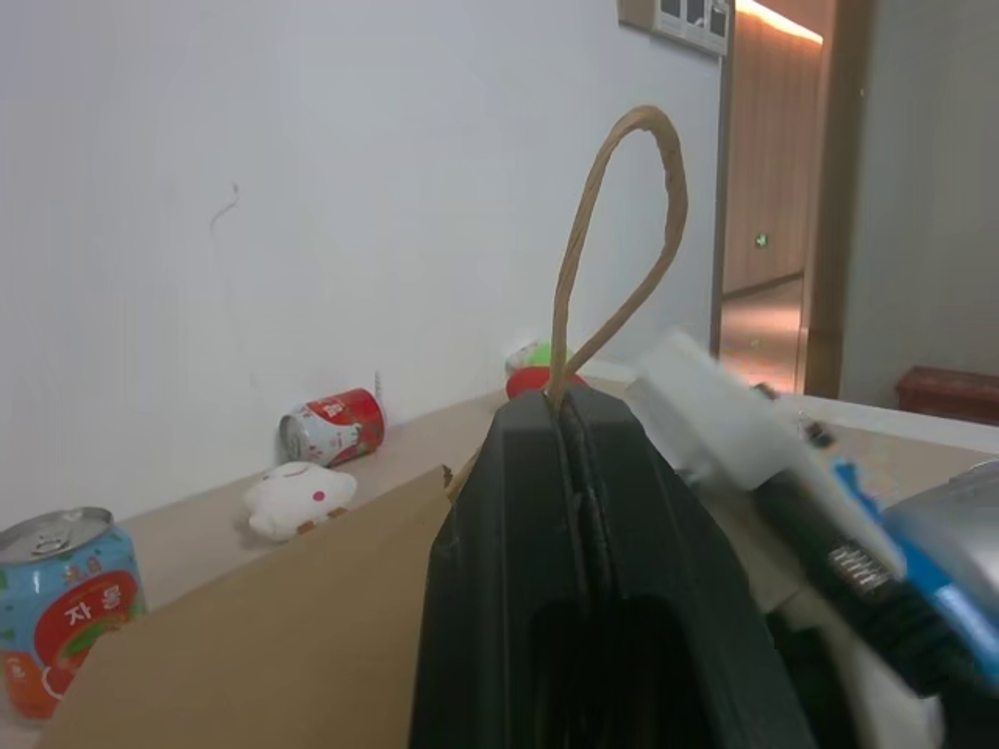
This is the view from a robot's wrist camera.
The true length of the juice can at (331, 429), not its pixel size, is 10.0 cm.
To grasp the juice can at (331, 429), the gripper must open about 6.7 cm.
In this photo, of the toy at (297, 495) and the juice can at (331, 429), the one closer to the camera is the toy.
